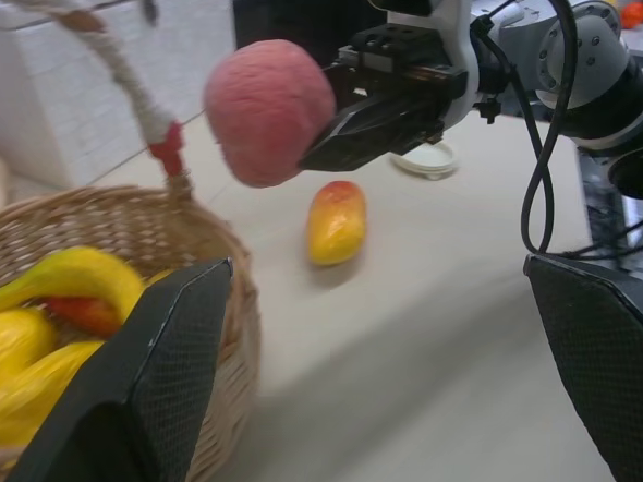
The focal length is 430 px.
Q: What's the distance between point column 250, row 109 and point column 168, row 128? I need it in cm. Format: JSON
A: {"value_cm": 7.9}
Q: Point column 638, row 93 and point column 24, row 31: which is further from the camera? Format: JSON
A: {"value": "point column 24, row 31"}
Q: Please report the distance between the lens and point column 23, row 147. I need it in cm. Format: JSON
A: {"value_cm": 48.2}
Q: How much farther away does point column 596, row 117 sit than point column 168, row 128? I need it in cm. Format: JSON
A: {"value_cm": 4.0}
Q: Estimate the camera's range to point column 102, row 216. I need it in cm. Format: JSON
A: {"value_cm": 30.9}
